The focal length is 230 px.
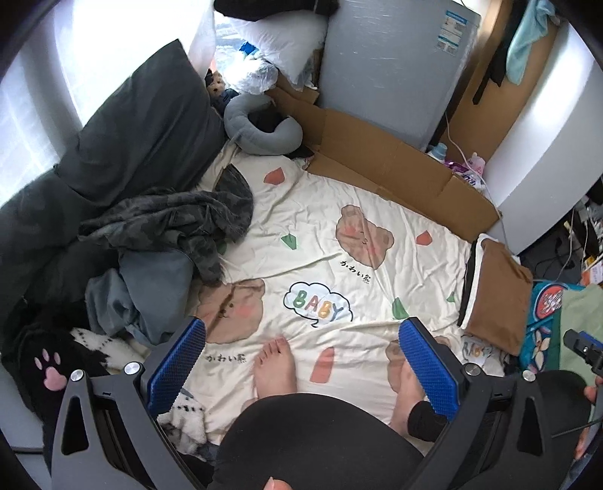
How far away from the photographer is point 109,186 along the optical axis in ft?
1.39

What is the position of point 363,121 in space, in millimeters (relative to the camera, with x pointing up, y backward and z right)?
(469, -694, 223)

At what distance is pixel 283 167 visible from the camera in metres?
0.74

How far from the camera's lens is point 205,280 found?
0.57 metres

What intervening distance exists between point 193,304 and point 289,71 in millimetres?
784

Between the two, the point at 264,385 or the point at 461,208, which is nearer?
the point at 264,385

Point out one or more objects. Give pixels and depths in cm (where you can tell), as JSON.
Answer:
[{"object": "dark pillow", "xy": [143, 124], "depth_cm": 43.5}, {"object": "folded brown garment", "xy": [498, 298]}, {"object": "dark camouflage garment", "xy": [177, 222], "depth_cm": 48.2}, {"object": "cream bear-print sheet", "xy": [332, 234], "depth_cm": 69.8}, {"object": "grey appliance", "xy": [392, 64]}]

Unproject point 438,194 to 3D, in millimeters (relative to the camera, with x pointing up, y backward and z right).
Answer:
(221, -704, 496)

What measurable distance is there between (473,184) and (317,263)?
2.062 ft

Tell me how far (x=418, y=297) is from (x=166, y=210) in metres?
0.71

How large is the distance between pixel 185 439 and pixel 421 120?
1136mm

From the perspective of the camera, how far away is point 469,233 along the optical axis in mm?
709

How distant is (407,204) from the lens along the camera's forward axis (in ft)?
2.66

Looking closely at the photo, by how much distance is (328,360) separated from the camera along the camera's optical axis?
0.53m

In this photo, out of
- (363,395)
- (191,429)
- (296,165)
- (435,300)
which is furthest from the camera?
(296,165)

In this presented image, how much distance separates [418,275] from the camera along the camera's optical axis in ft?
2.16

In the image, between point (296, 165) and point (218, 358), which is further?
point (296, 165)

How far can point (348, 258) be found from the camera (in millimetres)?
667
